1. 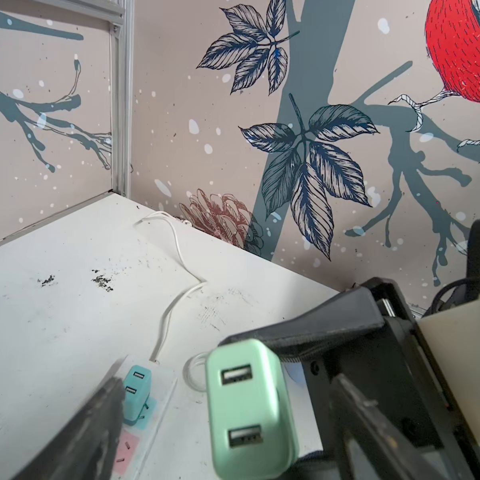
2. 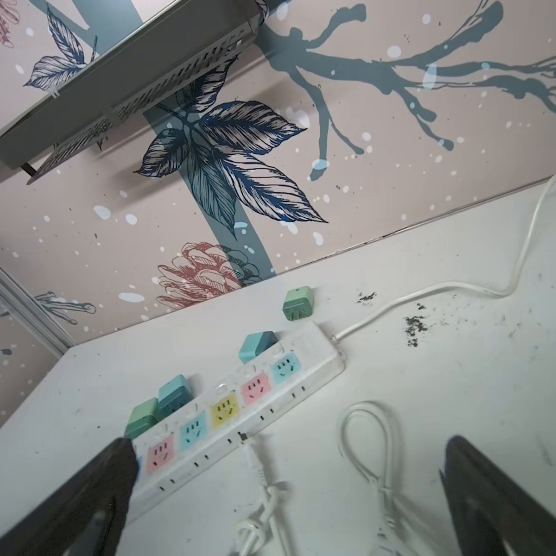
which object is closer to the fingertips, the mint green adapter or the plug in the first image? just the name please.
mint green adapter
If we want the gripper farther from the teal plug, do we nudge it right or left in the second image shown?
right
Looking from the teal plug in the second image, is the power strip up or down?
down
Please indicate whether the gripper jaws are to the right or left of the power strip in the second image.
right
